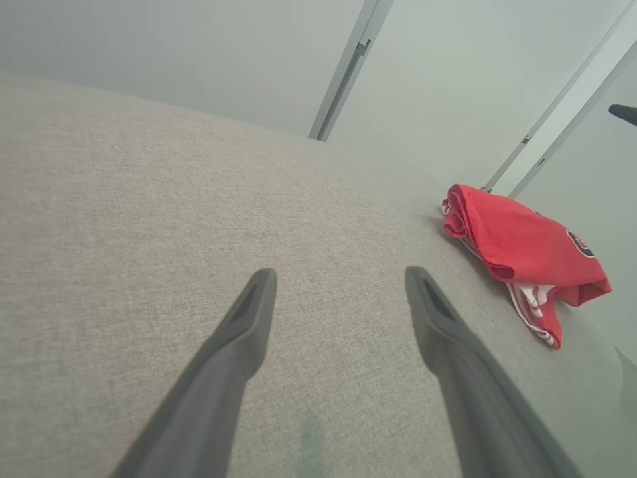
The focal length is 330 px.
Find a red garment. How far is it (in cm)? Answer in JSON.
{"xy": [533, 253], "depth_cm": 34.7}
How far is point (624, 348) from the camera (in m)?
1.07
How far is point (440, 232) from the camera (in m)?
0.38
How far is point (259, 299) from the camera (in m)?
0.09
